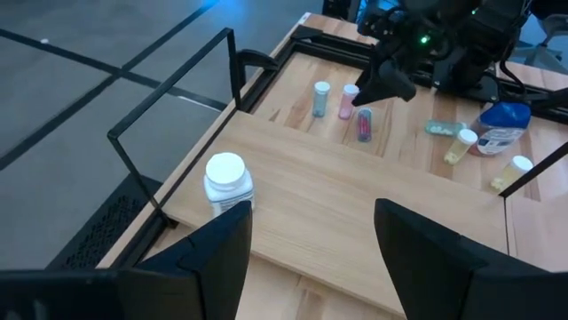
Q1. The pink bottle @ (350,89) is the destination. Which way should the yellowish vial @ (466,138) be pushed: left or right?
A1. left

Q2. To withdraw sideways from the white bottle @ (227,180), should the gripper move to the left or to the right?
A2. right

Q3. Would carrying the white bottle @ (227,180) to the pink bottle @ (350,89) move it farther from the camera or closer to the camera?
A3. farther

